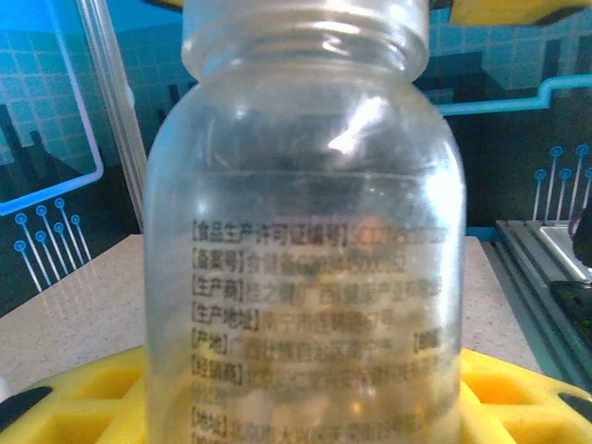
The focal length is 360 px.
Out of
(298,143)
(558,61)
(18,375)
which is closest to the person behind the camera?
(298,143)

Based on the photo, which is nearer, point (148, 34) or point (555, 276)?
point (555, 276)

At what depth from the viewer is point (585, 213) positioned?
33.9cm

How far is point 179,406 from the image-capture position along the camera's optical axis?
0.053 metres

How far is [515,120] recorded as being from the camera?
58.4 cm

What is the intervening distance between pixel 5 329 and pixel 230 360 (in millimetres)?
618

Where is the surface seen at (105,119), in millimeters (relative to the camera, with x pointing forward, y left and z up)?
(735, 391, 209)

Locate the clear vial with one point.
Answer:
[306, 231]

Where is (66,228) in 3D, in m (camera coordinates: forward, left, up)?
(0.644, 0.415, -0.013)

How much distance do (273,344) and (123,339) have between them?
47.7 centimetres

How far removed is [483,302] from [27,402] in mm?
480

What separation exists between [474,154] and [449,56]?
16.9cm

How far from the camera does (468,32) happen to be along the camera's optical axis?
0.553 metres

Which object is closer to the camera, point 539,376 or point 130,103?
point 539,376

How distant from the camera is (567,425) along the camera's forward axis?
0.055 m

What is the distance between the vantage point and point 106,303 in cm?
53.9

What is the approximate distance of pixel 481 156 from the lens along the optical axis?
2.027 feet

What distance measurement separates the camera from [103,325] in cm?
48.9
